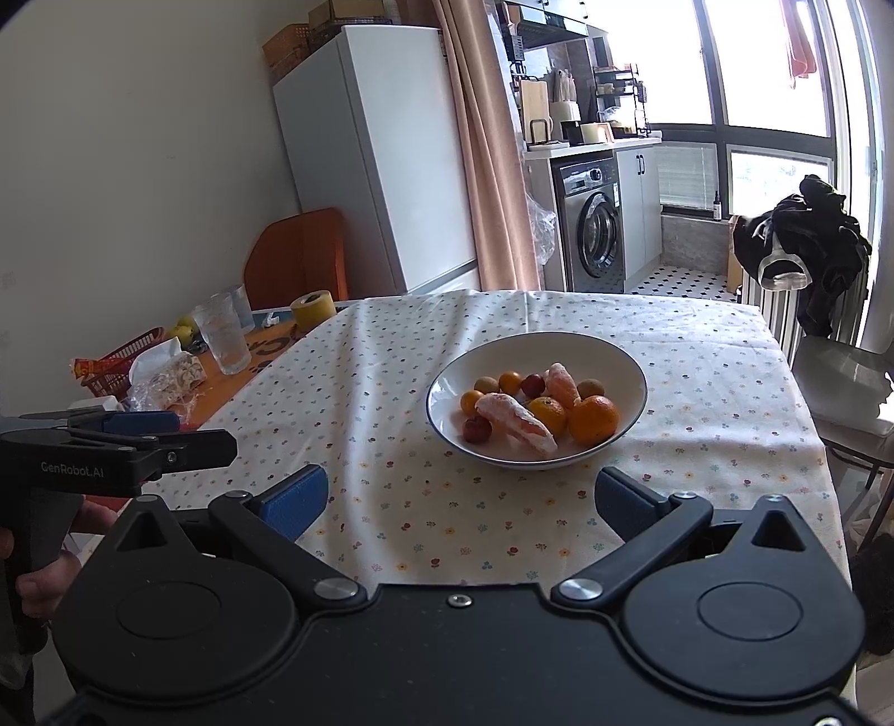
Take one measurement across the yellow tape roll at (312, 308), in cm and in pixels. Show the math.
Physical size ≈ 7.9 cm
Edges: (294, 318), (334, 303)
Size in the image = √((334 − 294)² + (318 − 303)²) = 43 px
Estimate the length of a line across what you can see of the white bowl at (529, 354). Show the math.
Physical size ≈ 20.4 cm
Edges: (426, 401), (646, 401)
Size in the image = 646 − 426 = 220 px
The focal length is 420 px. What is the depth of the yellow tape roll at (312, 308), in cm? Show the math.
Depth = focal length × physical size / size in the image = 420 × 7.9 / 43 = 77.2 cm
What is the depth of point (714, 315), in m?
0.514
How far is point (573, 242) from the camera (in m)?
1.823
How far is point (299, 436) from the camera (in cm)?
45.1
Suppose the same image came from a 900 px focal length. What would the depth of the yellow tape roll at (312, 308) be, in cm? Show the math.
Depth = focal length × physical size / size in the image = 900 × 7.9 / 43 = 165.3 cm
